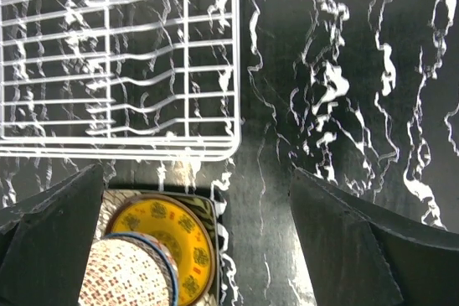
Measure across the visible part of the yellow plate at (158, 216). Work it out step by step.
True size ~ 14.3 cm
Edges: (128, 199), (209, 287)
Apparent size = sqrt((209 - 128)**2 + (287 - 199)**2) = 120 px
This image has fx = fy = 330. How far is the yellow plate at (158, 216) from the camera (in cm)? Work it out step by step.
Depth = focal length * true size / apparent size = 330 * 14.3 / 120 = 39.3 cm
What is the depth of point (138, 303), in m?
0.328
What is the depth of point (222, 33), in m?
0.403
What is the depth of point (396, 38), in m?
0.344
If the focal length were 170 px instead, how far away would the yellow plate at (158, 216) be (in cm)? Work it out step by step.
Depth = focal length * true size / apparent size = 170 * 14.3 / 120 = 20.3 cm
